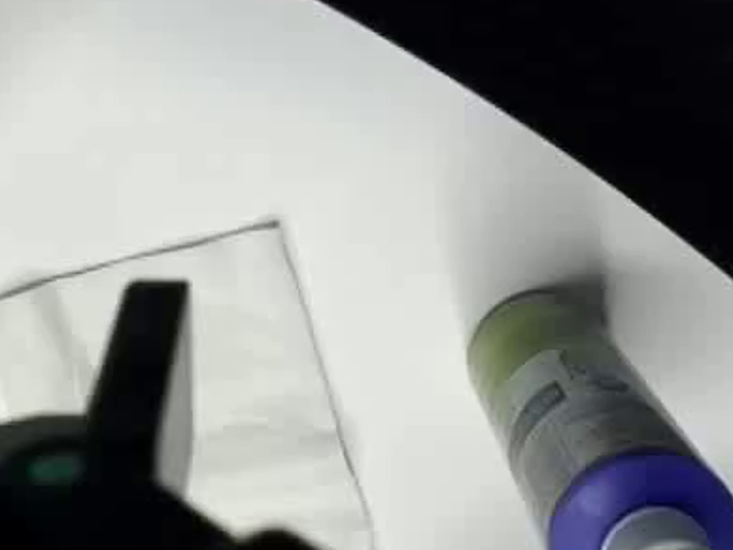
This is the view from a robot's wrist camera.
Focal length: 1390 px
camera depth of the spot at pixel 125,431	12.1cm
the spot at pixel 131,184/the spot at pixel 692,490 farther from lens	the spot at pixel 131,184
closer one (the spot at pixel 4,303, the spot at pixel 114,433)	the spot at pixel 114,433
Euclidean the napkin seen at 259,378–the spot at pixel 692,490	17.2cm
